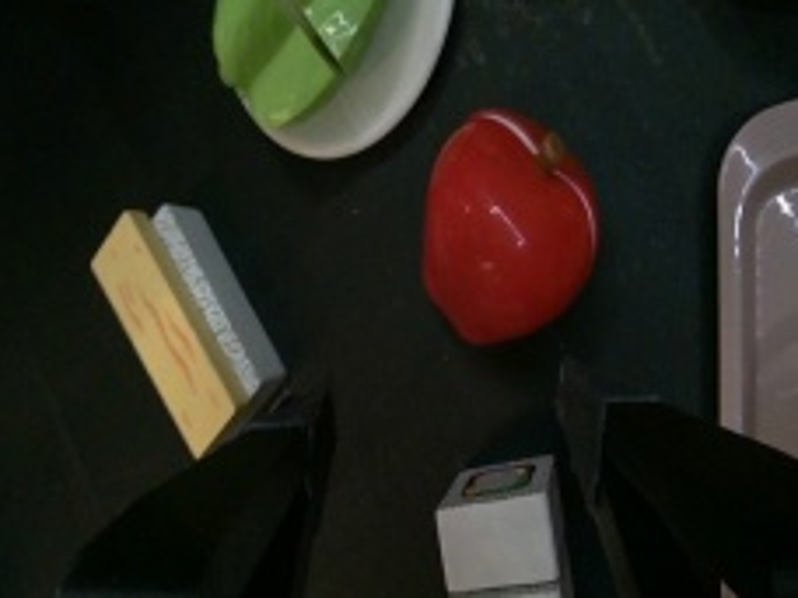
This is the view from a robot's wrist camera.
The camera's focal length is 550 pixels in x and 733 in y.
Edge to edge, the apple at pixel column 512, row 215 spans 5.9 centimeters.
